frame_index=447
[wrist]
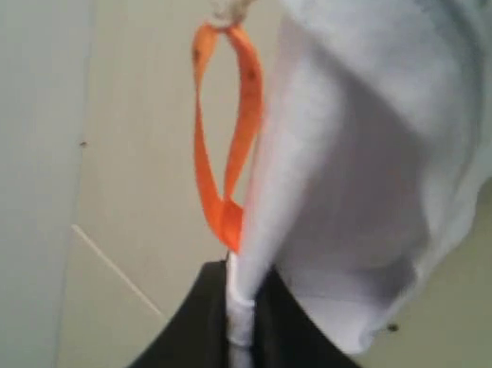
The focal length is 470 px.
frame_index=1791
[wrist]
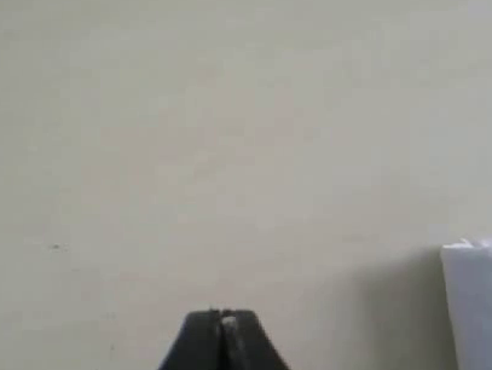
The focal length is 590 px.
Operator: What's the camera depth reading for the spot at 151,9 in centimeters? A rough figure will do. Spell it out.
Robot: thirty-six centimetres
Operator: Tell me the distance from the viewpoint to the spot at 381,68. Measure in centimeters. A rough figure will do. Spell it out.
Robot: thirty-six centimetres
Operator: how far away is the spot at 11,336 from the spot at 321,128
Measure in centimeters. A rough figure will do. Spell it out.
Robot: twenty centimetres
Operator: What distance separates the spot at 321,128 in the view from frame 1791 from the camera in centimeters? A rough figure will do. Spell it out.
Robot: thirty-four centimetres
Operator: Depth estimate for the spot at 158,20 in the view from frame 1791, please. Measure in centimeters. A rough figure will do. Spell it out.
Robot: thirty-five centimetres
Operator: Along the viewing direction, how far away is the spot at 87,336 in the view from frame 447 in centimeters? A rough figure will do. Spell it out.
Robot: sixty-four centimetres
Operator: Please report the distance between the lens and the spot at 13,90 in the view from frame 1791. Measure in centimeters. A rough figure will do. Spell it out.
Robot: thirty-three centimetres
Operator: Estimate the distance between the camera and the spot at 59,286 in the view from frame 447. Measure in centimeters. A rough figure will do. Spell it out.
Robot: sixty-three centimetres
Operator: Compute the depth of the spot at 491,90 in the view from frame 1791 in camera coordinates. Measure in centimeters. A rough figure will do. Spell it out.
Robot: thirty-six centimetres
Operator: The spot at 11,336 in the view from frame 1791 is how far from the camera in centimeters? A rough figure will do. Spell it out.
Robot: twenty-nine centimetres
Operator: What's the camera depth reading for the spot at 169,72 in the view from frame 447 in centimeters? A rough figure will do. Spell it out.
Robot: forty-one centimetres
